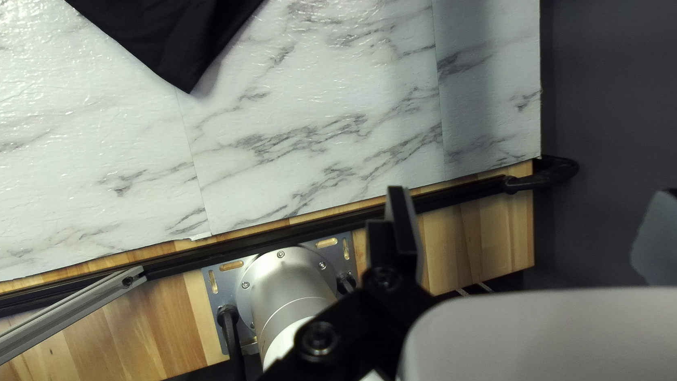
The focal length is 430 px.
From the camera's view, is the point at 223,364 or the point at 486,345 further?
the point at 223,364

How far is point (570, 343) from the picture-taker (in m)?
0.069

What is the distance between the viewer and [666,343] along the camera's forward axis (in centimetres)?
6.8

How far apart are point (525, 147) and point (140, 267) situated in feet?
1.683

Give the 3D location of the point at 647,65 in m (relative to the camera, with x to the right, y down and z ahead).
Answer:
(0.355, -0.144, 0.487)

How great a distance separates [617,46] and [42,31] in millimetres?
624

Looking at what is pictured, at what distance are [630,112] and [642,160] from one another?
0.061 m

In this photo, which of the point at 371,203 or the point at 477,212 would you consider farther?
the point at 477,212

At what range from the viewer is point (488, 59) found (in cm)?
54.6

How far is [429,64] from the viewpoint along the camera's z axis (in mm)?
524

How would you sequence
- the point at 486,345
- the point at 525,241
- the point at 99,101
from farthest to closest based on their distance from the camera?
1. the point at 525,241
2. the point at 99,101
3. the point at 486,345

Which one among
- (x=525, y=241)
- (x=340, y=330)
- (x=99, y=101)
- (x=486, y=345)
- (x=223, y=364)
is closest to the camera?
(x=486, y=345)

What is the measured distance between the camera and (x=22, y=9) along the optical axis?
1.309 feet

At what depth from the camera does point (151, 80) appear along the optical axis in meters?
0.442

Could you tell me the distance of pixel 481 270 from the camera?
630 millimetres

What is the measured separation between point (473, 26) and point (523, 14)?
7.5 cm

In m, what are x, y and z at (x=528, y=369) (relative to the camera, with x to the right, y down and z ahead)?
(0.029, 0.028, 0.065)

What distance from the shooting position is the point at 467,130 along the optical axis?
0.560m

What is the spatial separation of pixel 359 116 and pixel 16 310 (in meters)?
0.422

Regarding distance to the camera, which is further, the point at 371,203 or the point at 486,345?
the point at 371,203

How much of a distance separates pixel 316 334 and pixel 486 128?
1.729 ft

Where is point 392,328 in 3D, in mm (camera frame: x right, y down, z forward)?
(12, 32, 98)

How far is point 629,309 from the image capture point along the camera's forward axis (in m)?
0.075
